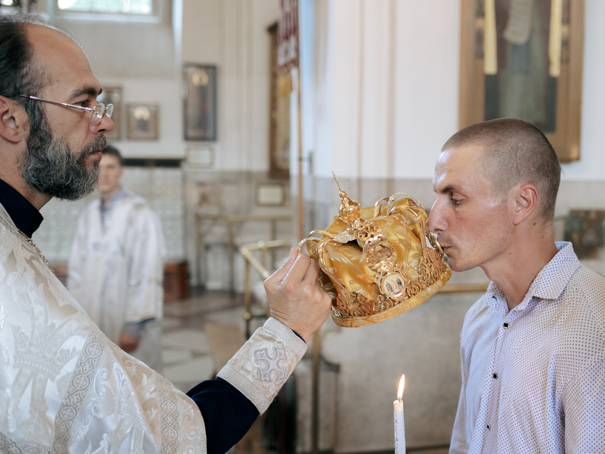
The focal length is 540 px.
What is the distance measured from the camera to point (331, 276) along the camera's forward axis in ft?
4.36

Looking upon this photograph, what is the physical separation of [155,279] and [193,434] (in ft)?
8.83

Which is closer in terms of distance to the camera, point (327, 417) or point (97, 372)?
point (97, 372)

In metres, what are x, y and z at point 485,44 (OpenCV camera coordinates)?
(1.15, -1.15, 3.37)

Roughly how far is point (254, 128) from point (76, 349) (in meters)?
8.52

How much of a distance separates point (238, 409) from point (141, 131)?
8792 mm

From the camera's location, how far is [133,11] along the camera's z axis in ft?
33.2

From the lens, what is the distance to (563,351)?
1282 millimetres

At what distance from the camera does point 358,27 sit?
10.9ft

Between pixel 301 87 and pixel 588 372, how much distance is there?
3.30 metres

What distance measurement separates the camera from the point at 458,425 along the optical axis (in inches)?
67.1

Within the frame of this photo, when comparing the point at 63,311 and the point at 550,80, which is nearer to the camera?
the point at 63,311

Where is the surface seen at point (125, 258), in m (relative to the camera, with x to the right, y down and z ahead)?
(-1.26, 0.22, 3.82)

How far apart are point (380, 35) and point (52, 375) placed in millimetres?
2859

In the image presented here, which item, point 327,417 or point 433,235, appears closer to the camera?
point 433,235

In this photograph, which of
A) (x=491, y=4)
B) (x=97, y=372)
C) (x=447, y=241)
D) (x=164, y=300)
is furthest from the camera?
(x=164, y=300)

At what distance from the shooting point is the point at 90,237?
3.84 metres

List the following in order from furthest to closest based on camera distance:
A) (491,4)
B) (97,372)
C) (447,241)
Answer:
(491,4), (447,241), (97,372)

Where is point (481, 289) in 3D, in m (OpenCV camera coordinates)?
(1.10, 0.38, 3.31)

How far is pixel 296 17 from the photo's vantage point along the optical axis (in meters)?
3.79

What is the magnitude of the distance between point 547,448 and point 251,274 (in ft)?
24.8

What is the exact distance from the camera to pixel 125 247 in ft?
12.5

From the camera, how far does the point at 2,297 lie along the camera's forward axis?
1124mm
